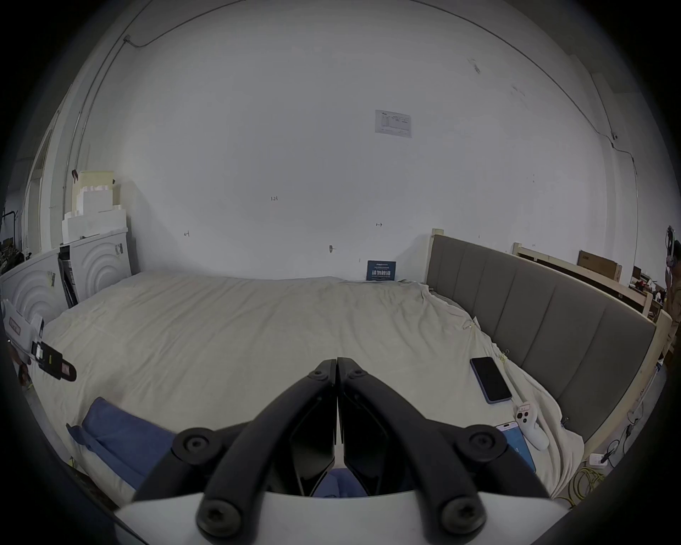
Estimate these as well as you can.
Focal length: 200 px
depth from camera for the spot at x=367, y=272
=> Roughly 121.2 centimetres
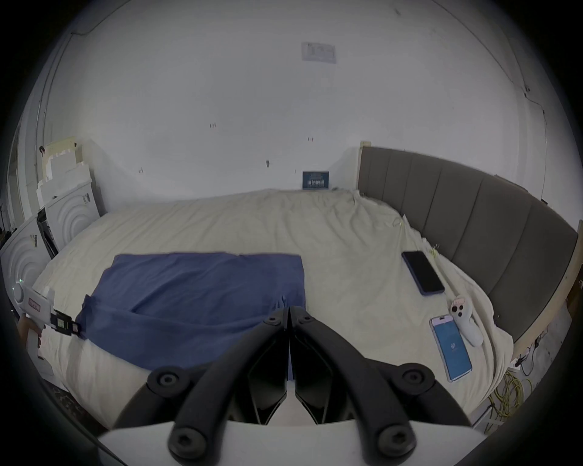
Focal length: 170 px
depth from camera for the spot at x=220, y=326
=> Roughly 27.0 centimetres
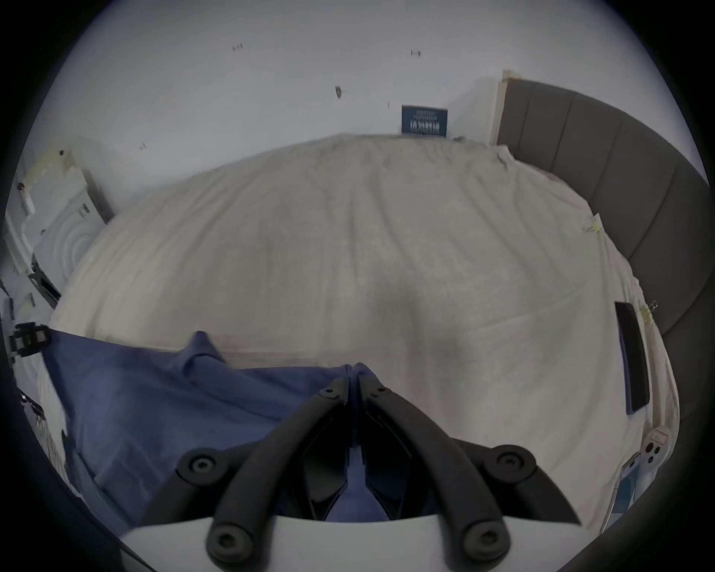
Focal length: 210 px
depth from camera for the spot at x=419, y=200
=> Roughly 29.7 centimetres
